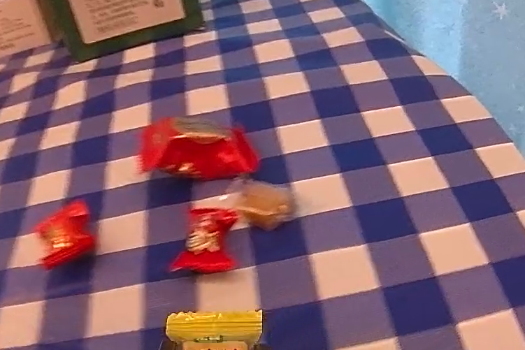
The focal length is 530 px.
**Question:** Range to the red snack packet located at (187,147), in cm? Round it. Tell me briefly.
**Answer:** The red snack packet located at (187,147) sits 29 centimeters from the camera.

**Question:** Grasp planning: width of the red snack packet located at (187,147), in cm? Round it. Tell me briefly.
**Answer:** The width across the red snack packet located at (187,147) works out to 3 centimeters.

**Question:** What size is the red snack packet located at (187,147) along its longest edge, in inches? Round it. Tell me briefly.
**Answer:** Taking its longest dimension, the red snack packet located at (187,147) measures about 3 inches.

